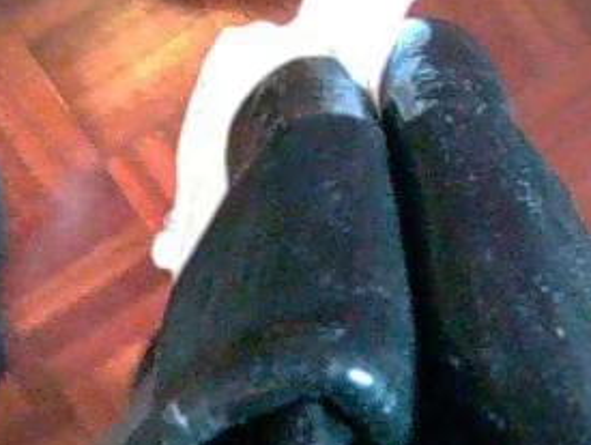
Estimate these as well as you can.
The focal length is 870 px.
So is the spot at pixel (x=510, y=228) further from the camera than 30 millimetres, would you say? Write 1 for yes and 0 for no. 1
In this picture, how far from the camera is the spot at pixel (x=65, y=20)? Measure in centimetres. The estimated depth of the spot at pixel (x=65, y=20) from the camera is 64 centimetres.
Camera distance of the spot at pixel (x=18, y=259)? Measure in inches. From the viewpoint of this photo, the spot at pixel (x=18, y=259) is 26 inches away.
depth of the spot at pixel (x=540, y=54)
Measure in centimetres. The distance from the camera to the spot at pixel (x=540, y=54) is 63 centimetres.
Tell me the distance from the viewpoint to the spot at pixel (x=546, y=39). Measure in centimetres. Along the camera's viewing axis, the spot at pixel (x=546, y=39) is 62 centimetres out.
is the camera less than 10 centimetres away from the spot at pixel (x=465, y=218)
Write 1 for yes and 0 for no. 1
